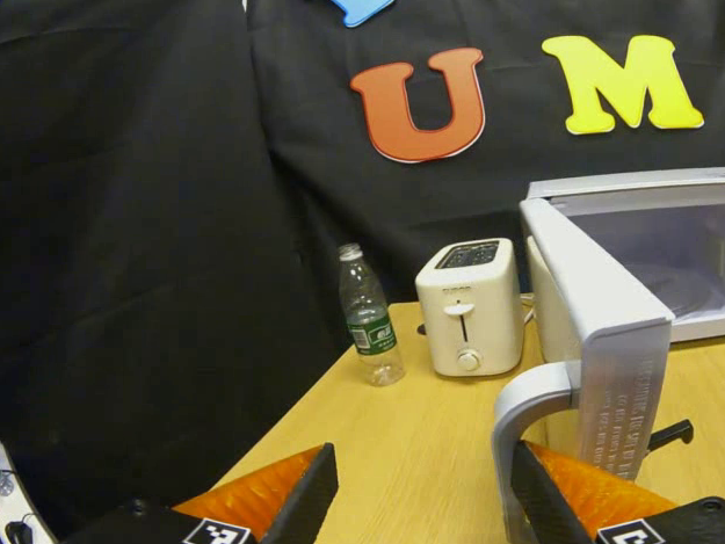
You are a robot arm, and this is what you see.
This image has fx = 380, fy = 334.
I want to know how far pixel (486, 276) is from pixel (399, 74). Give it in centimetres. approx. 61.0cm
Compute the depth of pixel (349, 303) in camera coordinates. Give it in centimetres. approx. 47.0cm
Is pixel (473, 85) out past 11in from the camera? yep
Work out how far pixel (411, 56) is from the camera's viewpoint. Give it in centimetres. approx. 71.3cm
